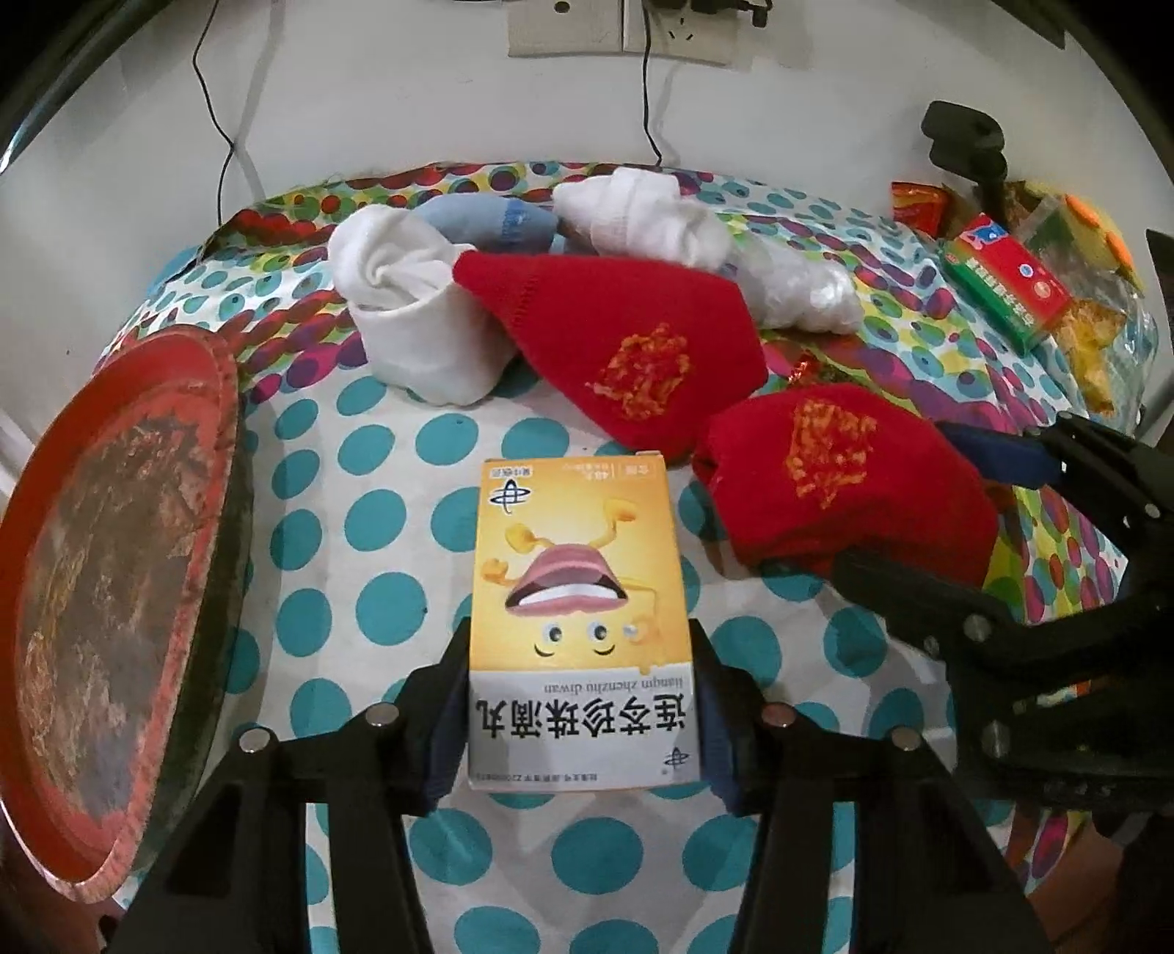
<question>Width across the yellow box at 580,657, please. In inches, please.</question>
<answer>Roughly 1.9in</answer>
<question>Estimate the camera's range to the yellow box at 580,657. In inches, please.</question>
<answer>Roughly 3.7in</answer>
